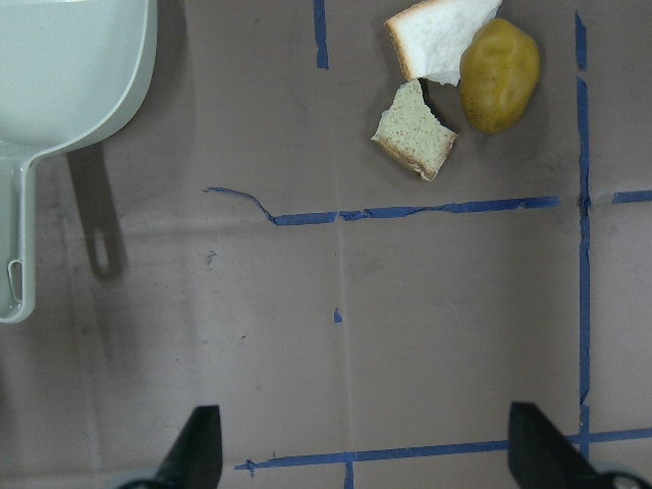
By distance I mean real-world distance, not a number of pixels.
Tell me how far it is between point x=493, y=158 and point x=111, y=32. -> Just about 36.6 cm.
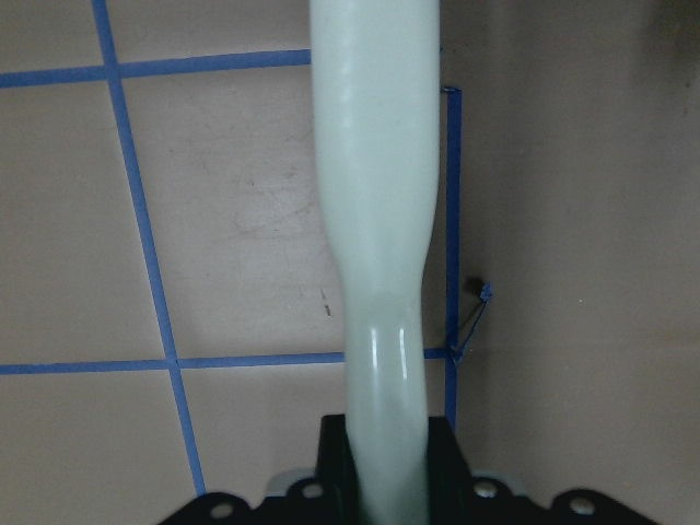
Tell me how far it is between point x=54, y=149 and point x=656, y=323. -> Just about 49.3 cm.
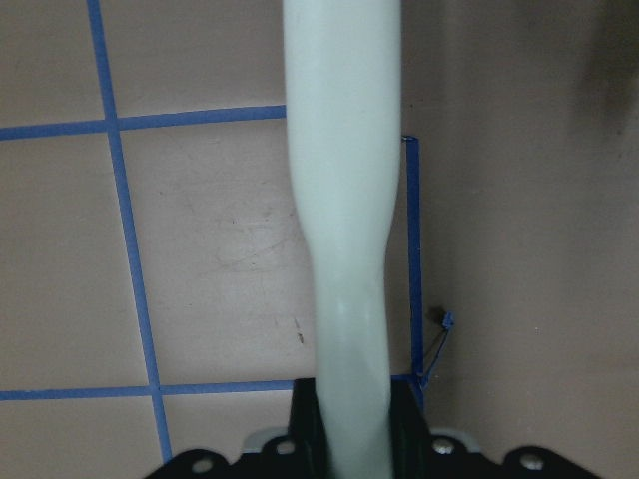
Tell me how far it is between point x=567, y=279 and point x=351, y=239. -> Just about 31.3 cm.
